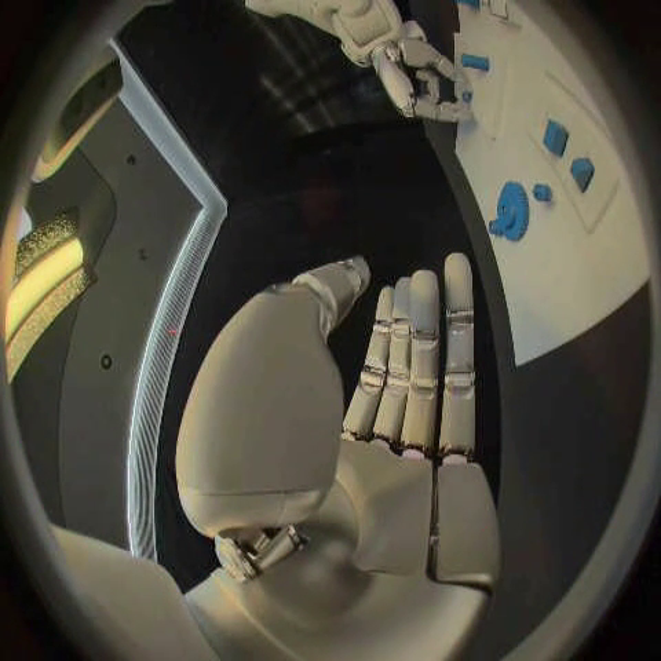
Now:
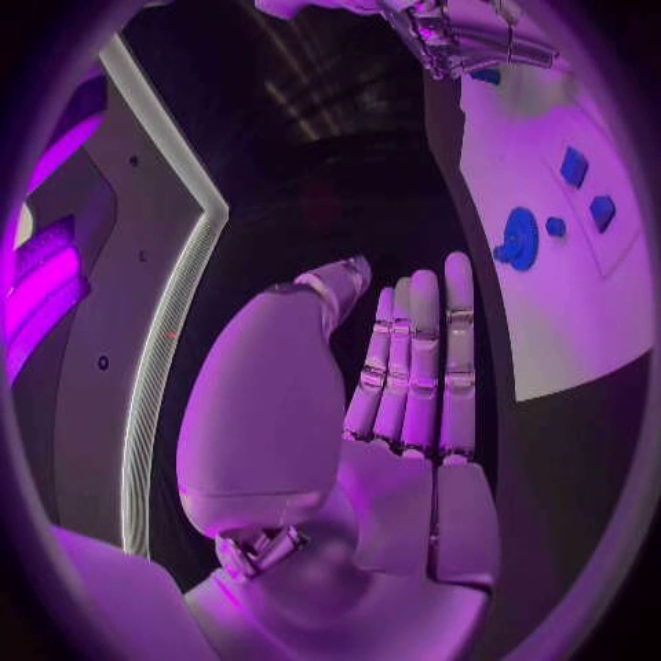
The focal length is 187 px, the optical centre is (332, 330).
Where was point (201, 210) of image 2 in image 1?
[201, 206]
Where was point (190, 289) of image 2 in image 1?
[191, 287]
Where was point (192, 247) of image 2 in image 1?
[191, 244]
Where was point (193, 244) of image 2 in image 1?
[192, 242]
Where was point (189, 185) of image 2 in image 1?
[187, 183]
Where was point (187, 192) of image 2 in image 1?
[186, 190]
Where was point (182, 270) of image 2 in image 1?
[182, 268]
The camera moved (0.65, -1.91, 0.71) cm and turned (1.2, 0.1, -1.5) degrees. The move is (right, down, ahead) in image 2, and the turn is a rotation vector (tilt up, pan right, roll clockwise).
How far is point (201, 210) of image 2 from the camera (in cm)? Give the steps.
Same point in image 1: (201, 206)
Lens distortion: too large to triangulate
Estimated depth ≈ 125.8 cm
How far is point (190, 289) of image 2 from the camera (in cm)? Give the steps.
Same point in image 1: (191, 287)
Lens distortion: too large to triangulate
Estimated depth ≈ 119.3 cm
